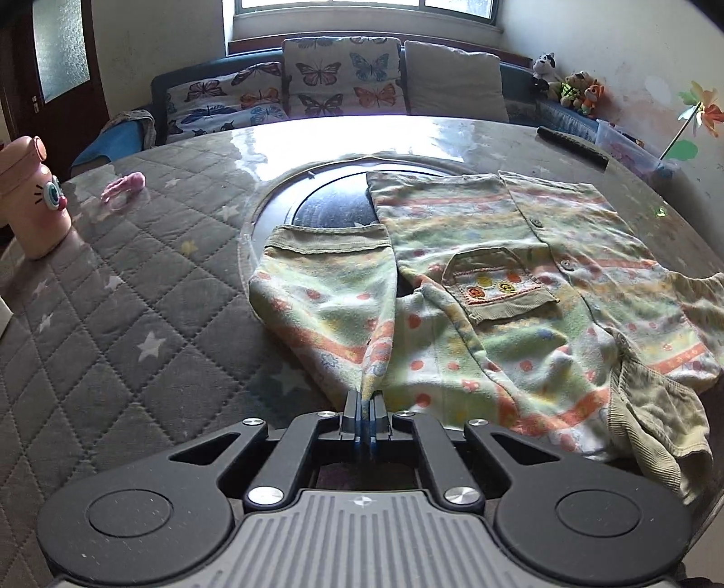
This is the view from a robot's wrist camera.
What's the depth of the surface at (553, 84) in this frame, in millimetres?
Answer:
1504 millimetres
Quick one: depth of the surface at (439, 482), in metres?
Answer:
0.065 metres
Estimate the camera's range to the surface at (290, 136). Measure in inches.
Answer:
17.5 inches
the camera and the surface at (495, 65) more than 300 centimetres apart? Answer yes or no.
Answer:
No
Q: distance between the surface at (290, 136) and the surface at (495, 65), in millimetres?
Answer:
1787 millimetres
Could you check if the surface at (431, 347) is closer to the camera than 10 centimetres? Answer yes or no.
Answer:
No
